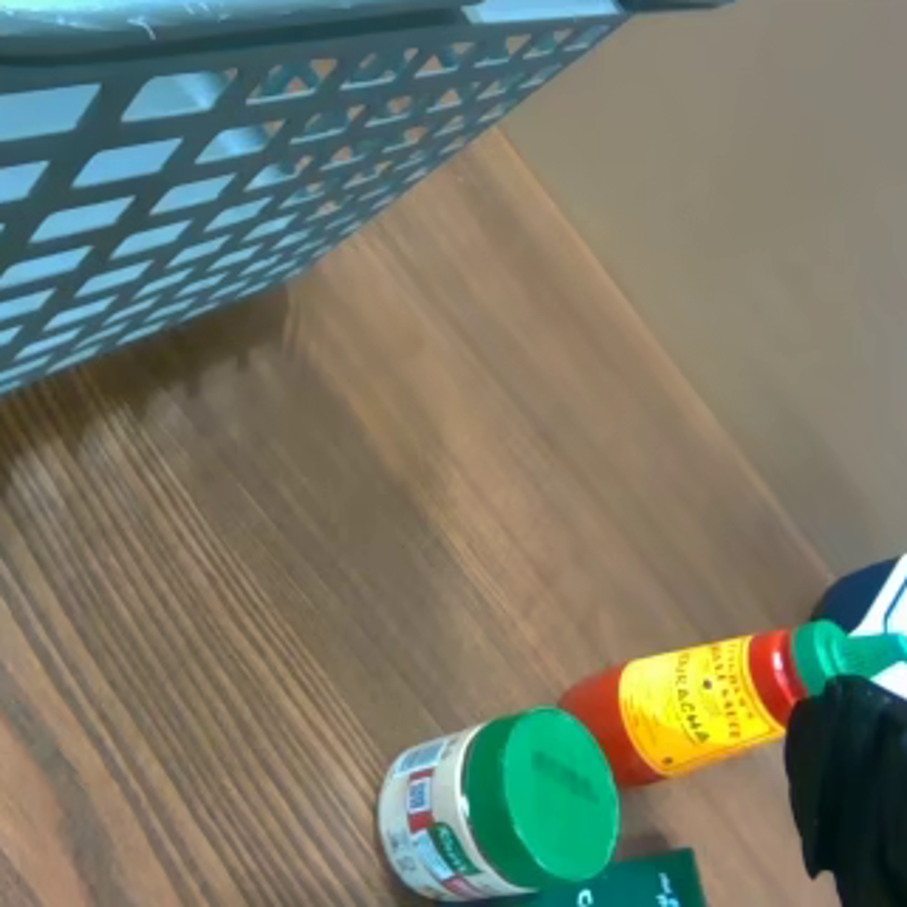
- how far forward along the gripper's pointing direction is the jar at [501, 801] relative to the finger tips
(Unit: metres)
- Roughly 0.173 metres.
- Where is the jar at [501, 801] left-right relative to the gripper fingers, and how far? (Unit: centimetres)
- Should be 4.8 centimetres to the right.
